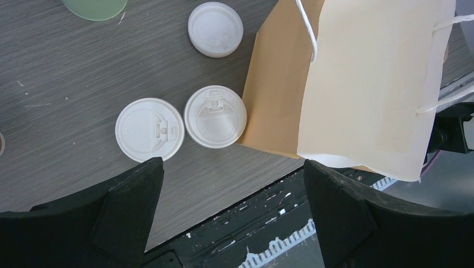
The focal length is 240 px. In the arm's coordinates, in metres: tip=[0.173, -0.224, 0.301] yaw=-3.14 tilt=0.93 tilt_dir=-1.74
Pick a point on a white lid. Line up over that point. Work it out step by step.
White lid: pixel (148, 125)
Spot straight below the gripper: (198, 152)
Gap right in the image ≈ -0.072 m
Gap up in the image ≈ 0.038 m
Image right, in the arm's axes = (cos(yaw), sin(yaw)) = (cos(-3.14), sin(-3.14)) = (-1.000, -0.002)
Image up, in the arm's axes = (-sin(yaw), cos(yaw)) = (0.002, -1.000)
Move = gap right * image right + gap up * image up = -0.072 * (-1.000, -0.002) + 0.038 * (0.002, -1.000) = (0.072, -0.038) m
New position = tip + move = (0.173, -0.224) + (0.072, -0.038) = (0.245, -0.262) m
Distance to move = sqrt(0.072^2 + (-0.038)^2) = 0.081 m
Lined up already (within 0.02 m)? 0.081 >= 0.02, so no
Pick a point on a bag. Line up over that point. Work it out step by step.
Bag: pixel (359, 130)
Spot straight below the gripper: (198, 152)
Gap right in the image ≈ 0.121 m
Gap up in the image ≈ 0.025 m
Image right, in the arm's axes = (cos(yaw), sin(yaw)) = (cos(-3.14), sin(-3.14)) = (-1.000, -0.002)
Image up, in the arm's axes = (-sin(yaw), cos(yaw)) = (0.002, -1.000)
Move = gap right * image right + gap up * image up = 0.121 * (-1.000, -0.002) + 0.025 * (0.002, -1.000) = (-0.121, -0.025) m
New position = tip + move = (0.173, -0.224) + (-0.121, -0.025) = (0.052, -0.249) m
Distance to move = sqrt((-0.121)^2 + (-0.025)^2) = 0.124 m
Lined up already (within 0.02 m)? 0.124 >= 0.02, so no
